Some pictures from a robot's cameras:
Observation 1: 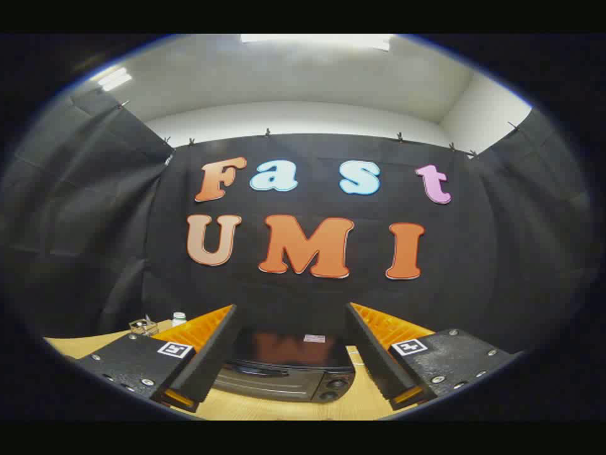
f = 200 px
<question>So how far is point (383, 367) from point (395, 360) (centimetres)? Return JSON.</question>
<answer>{"value_cm": 0.7}</answer>
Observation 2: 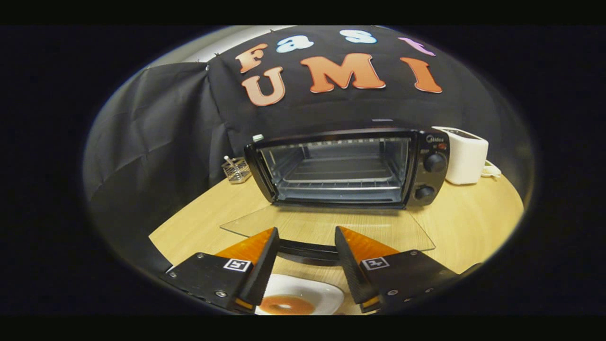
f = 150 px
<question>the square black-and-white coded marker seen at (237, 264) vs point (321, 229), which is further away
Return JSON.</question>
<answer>{"value": "point (321, 229)"}</answer>
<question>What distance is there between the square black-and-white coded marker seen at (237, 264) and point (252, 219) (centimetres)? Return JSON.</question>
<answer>{"value_cm": 31.9}</answer>
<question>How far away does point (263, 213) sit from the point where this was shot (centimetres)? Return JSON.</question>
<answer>{"value_cm": 37.8}</answer>
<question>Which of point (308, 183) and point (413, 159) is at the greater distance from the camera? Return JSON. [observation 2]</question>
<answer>{"value": "point (308, 183)"}</answer>
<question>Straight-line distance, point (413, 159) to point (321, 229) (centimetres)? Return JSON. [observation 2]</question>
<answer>{"value_cm": 22.3}</answer>
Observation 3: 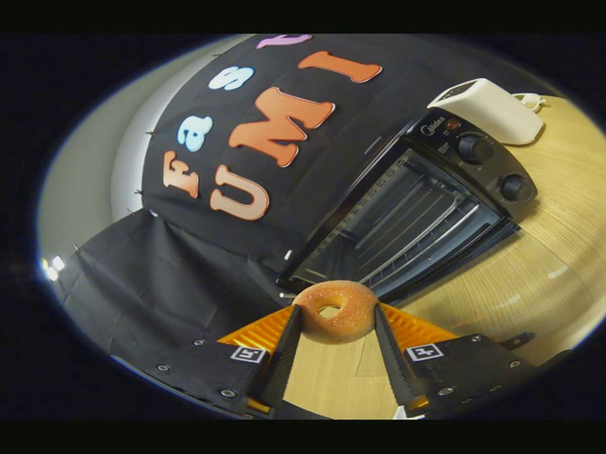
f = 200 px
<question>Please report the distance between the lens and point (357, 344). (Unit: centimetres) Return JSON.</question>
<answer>{"value_cm": 33.9}</answer>
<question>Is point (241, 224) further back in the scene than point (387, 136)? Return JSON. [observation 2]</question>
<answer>{"value": true}</answer>
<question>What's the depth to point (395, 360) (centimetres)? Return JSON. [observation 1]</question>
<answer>{"value_cm": 6.2}</answer>
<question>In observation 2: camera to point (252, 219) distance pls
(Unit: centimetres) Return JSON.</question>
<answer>{"value_cm": 36.1}</answer>
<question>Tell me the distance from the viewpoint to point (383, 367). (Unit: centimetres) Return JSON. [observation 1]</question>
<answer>{"value_cm": 6.4}</answer>
